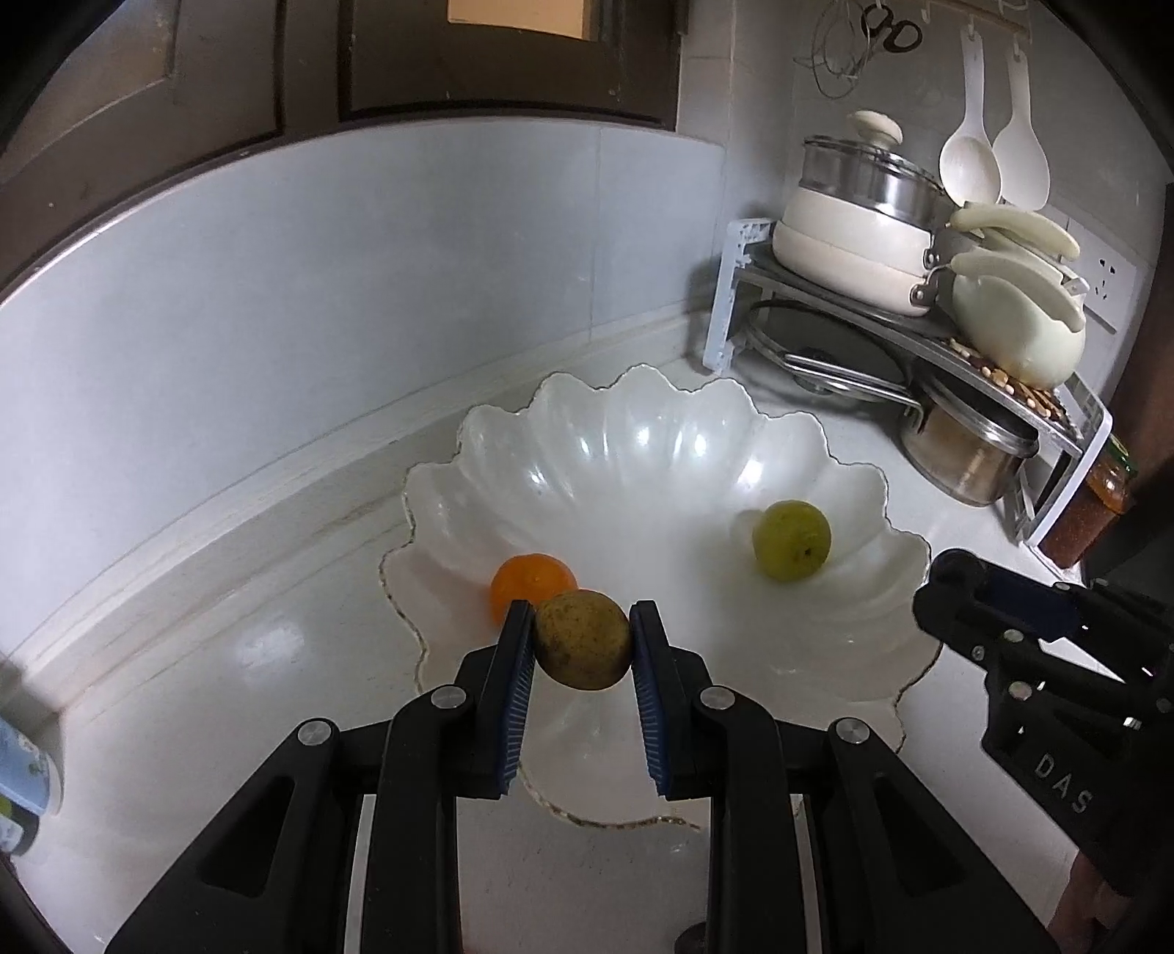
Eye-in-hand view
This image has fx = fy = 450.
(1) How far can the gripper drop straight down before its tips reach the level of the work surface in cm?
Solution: About 10.4 centimetres
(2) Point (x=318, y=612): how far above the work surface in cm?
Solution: About 0.0 centimetres
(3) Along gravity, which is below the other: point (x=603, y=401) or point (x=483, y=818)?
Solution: Point (x=483, y=818)
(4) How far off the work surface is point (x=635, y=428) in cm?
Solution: About 4.2 centimetres
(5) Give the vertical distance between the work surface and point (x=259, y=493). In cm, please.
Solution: About 5.0 centimetres
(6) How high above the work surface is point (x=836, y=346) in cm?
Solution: About 4.2 centimetres
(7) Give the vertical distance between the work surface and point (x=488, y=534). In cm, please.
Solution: About 2.9 centimetres
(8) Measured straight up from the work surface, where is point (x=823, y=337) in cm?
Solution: About 4.3 centimetres
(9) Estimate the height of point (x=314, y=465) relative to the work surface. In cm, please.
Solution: About 4.8 centimetres
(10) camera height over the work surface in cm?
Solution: About 22.0 centimetres
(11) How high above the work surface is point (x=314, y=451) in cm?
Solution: About 5.6 centimetres
